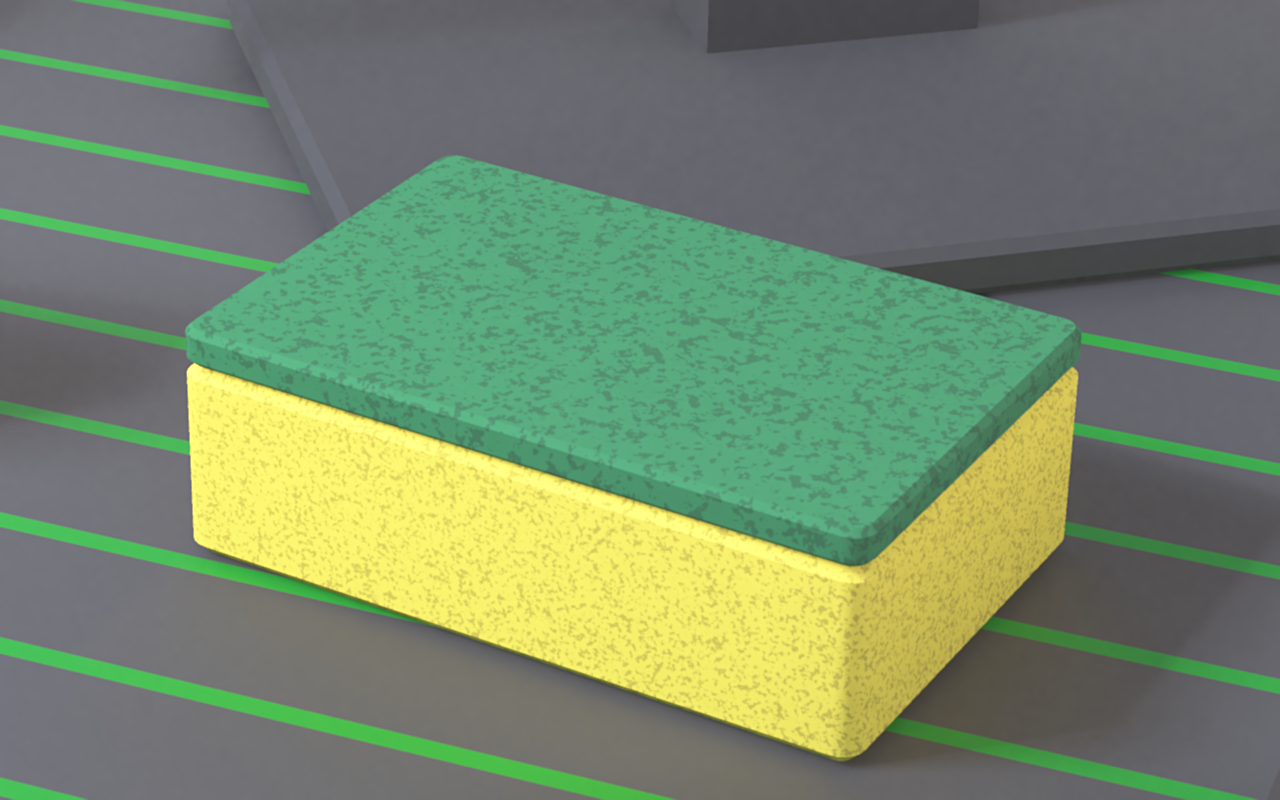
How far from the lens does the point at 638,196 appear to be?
65.0 cm

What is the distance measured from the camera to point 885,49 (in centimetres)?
71.0

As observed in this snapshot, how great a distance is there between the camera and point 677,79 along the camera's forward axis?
0.695m

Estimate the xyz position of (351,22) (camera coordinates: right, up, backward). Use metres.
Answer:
(-0.056, 0.073, -0.715)

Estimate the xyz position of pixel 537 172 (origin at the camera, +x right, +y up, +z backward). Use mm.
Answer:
(-18, 40, -658)

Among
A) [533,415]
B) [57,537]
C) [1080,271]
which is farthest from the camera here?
[1080,271]

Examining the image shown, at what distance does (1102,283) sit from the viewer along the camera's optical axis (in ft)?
2.120

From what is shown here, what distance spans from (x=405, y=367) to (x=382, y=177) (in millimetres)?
127

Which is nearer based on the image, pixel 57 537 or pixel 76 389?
pixel 57 537

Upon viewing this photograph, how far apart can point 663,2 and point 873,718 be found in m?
0.249

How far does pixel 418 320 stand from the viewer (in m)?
0.545

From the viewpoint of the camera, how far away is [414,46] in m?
0.706

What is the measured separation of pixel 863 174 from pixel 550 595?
159 mm

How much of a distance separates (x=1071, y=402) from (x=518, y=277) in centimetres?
8.5

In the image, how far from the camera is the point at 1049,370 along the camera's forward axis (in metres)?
0.539

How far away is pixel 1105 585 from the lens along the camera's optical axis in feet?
1.828

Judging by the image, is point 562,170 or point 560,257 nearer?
point 560,257
